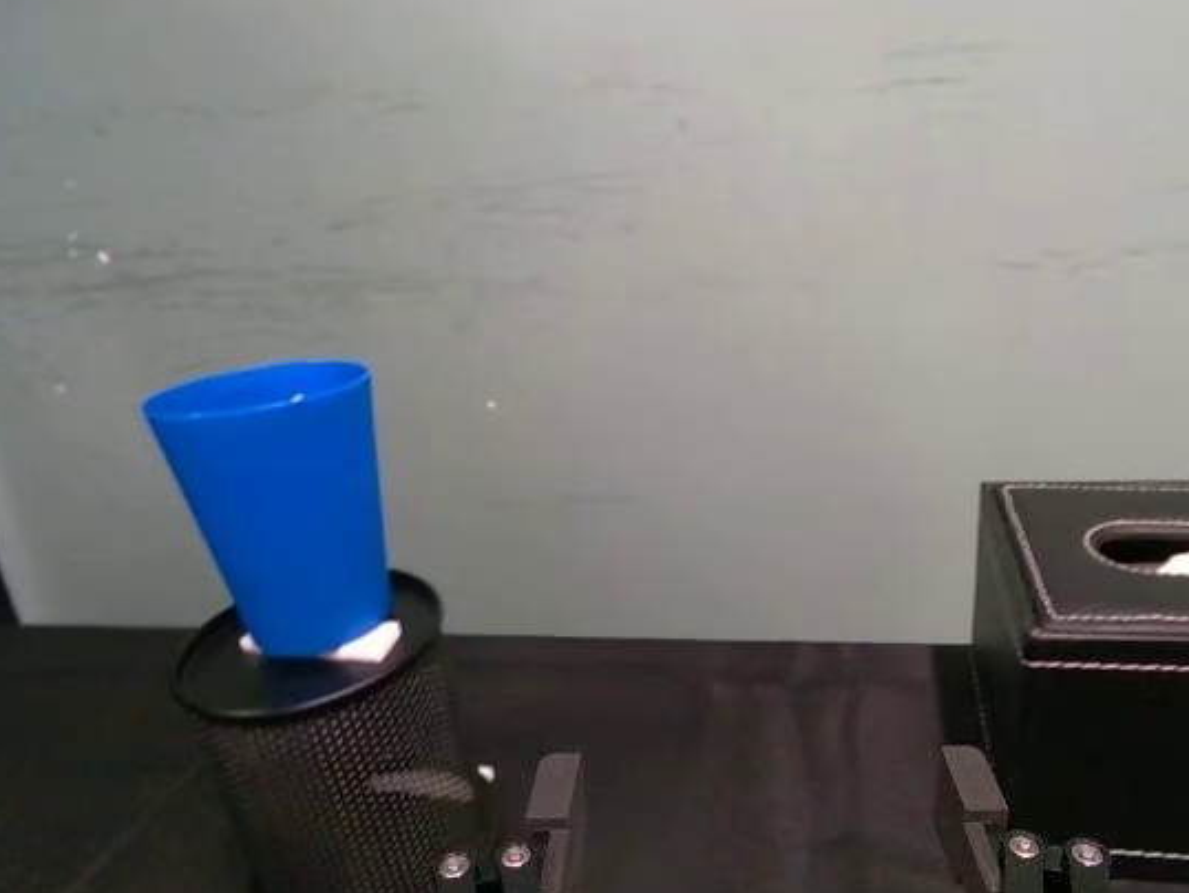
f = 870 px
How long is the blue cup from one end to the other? 3.7 inches
